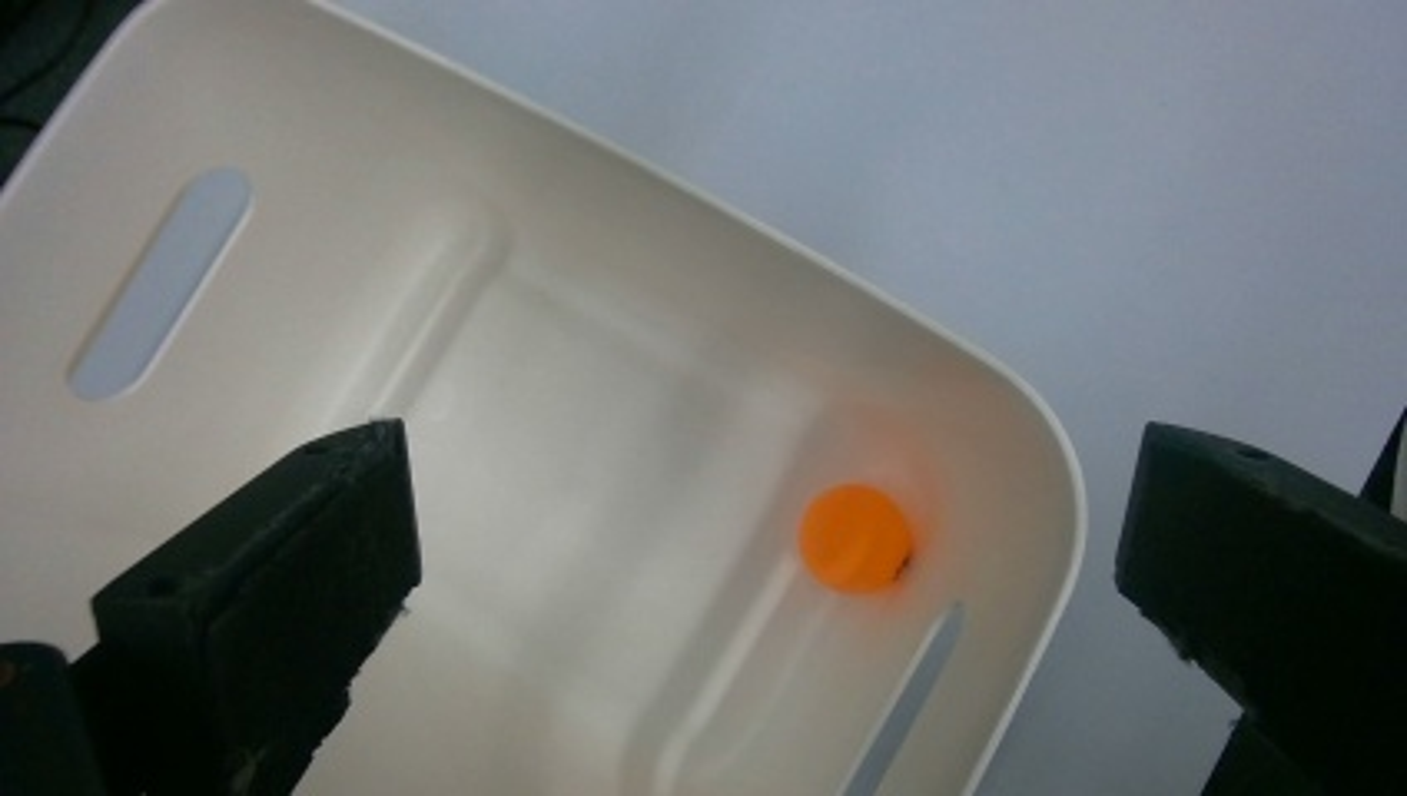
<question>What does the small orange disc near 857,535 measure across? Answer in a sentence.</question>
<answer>A grasp on the small orange disc near 857,535 requires a jaw opening of about 4.3 centimetres.</answer>
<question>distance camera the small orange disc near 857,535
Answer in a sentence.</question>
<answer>The depth of the small orange disc near 857,535 is 26.7 centimetres.</answer>
